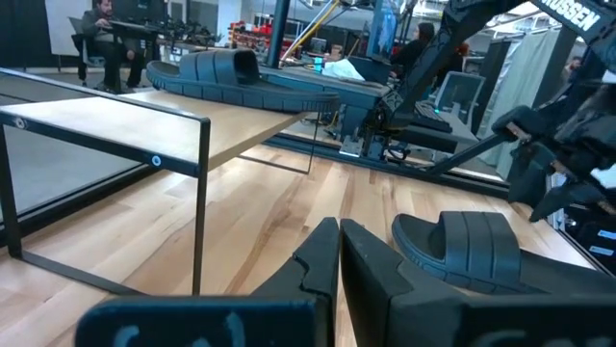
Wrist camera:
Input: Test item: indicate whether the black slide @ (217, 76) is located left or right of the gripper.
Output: left
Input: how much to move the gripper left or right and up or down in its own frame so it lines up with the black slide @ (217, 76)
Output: left by 14.5 centimeters; up by 3.8 centimeters
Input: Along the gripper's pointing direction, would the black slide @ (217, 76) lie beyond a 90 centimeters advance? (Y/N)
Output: N
